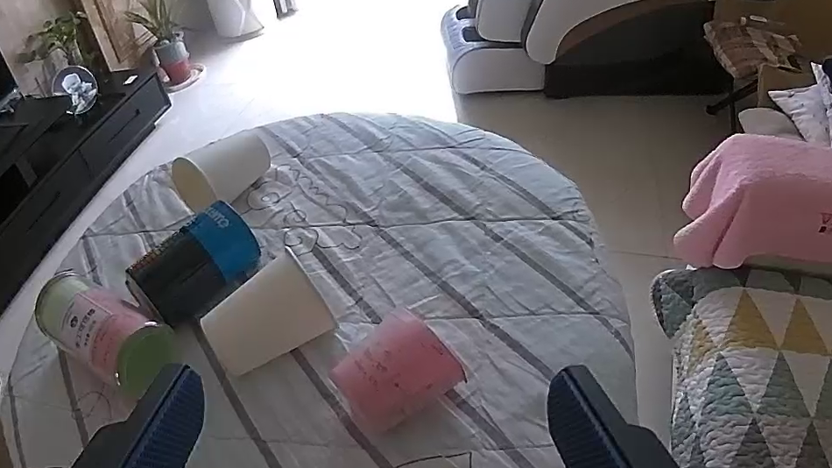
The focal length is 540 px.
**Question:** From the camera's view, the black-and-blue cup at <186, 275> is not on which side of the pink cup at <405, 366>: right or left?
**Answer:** right

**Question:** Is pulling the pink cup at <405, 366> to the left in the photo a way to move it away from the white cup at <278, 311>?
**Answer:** no

